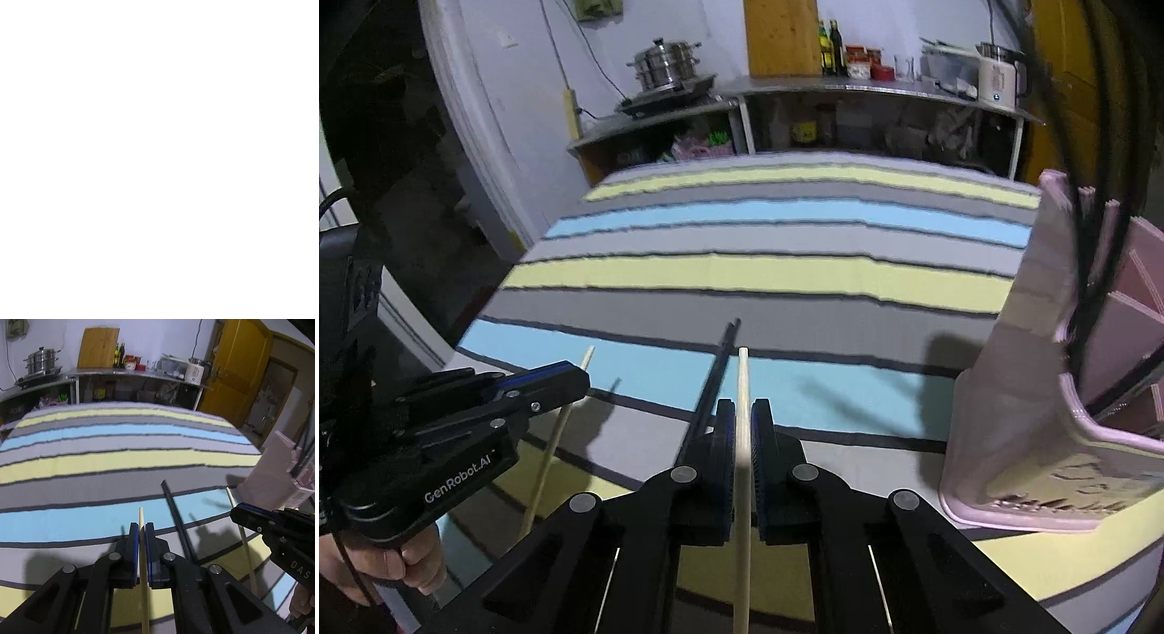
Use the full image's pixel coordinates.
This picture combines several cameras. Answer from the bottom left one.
What depth does the camera see the surface at x=136, y=400 at (mm)?

1310mm

I'd like the distance from the camera to the surface at x=70, y=386. In mm, please.

744mm

What's the distance from my viewpoint to the black chopstick at x=176, y=517 (mm)?

189mm

I want to know how far the steel shelf at x=120, y=374 is from the camera. In mm, please.

824mm

Give me the depth of the surface at x=256, y=505. In mm, please.

218mm

Depth check: is the surface at x=215, y=434 in front of the surface at x=110, y=475 from the camera's point of view?

no

Find the distance between the cloth at x=95, y=464 and the camera. In mm, please.

220mm

Checking: how far is the surface at x=148, y=552 from my camera right now (mm)?

81mm

